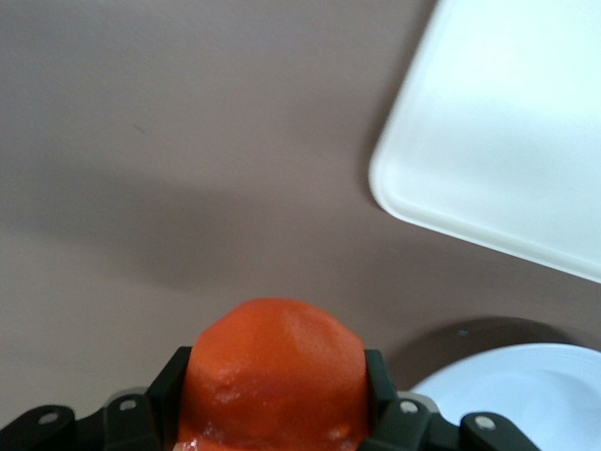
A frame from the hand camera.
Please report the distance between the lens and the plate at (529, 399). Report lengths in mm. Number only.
325
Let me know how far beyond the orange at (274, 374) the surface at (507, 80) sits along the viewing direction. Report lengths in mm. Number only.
113
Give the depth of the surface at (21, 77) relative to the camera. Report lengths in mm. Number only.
235
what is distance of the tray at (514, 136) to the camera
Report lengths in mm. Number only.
244
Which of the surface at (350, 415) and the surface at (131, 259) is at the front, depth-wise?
surface at (350, 415)
